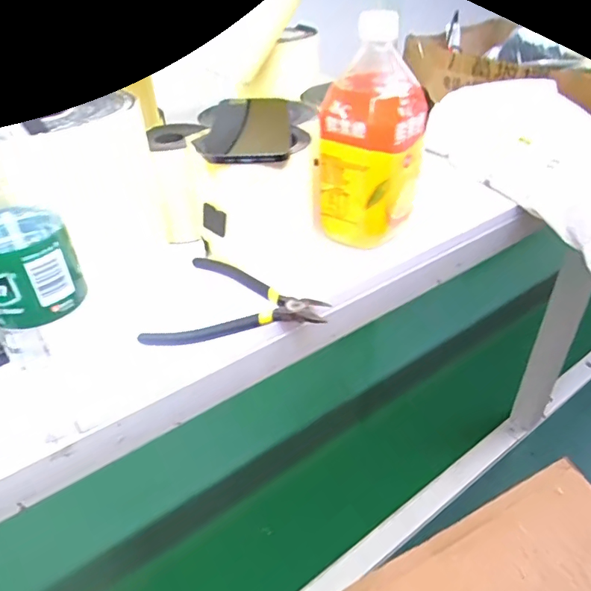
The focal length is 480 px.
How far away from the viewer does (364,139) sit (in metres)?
0.415

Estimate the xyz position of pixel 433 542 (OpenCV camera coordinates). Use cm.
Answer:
(20.4, 36.4, 71.3)

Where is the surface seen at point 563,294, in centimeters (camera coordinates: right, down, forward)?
(37.4, -0.2, 67.0)

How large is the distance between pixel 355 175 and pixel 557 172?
26.3cm

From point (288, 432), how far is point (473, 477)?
0.424 m

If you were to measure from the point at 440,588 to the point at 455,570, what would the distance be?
0.035m

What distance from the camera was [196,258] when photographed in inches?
18.54

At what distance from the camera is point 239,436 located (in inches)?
44.42

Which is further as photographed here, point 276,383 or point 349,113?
point 276,383

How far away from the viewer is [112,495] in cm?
108.6

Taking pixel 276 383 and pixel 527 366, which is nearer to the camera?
pixel 527 366

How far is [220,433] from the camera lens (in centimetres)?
113.3

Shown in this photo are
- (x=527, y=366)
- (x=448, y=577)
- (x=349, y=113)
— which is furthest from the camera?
(x=527, y=366)

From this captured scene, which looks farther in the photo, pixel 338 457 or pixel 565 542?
pixel 338 457

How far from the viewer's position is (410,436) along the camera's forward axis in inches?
41.44

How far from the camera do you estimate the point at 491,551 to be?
2.316ft

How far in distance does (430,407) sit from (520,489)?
25.3 cm

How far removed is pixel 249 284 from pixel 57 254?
0.177 metres

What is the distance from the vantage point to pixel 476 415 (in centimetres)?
95.1

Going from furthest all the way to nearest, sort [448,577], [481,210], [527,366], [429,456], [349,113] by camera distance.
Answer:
1. [429,456]
2. [527,366]
3. [448,577]
4. [481,210]
5. [349,113]

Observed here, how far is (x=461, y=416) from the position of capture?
3.199 feet

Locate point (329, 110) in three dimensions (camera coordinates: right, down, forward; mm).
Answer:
(30, -163, 422)

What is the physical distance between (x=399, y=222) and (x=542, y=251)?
22.4 cm
